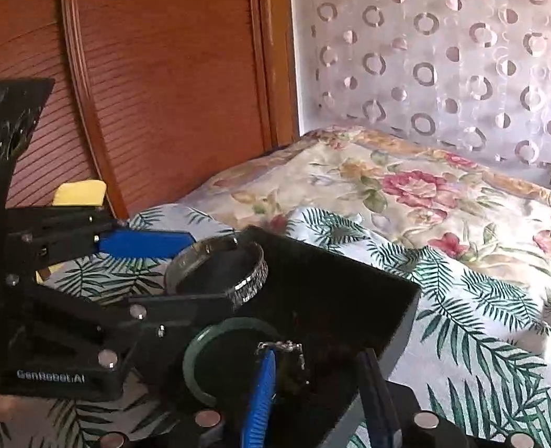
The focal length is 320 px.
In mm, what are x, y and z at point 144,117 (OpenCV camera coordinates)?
(-396, -330, 883)

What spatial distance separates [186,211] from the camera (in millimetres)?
387

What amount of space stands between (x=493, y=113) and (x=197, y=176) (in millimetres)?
1554

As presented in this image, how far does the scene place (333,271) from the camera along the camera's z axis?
19.0 centimetres

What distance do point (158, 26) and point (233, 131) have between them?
50.8 cm

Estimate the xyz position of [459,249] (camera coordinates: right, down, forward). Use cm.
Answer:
(42.9, 4.8, 67.0)

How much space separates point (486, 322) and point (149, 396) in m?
0.545

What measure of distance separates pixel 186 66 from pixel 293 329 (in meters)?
0.985

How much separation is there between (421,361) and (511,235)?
752mm

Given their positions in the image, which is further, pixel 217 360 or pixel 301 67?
pixel 301 67

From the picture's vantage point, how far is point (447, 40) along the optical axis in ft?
4.569

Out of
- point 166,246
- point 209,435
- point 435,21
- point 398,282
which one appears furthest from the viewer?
point 435,21

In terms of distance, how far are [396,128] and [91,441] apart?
6.778ft

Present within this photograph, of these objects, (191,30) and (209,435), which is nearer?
(209,435)

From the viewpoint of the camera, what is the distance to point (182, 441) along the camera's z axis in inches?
2.39

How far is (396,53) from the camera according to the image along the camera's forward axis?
5.339 feet

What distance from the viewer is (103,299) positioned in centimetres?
27.7

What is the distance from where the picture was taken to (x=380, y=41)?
164.9cm

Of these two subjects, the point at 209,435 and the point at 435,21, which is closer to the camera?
the point at 209,435

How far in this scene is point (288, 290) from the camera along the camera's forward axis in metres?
0.219

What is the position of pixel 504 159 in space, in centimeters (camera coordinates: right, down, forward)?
(128.2, -43.0, 149.1)

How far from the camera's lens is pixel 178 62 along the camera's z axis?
907 millimetres

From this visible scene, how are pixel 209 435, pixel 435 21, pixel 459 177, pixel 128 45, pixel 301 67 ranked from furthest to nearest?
pixel 301 67 → pixel 435 21 → pixel 459 177 → pixel 128 45 → pixel 209 435
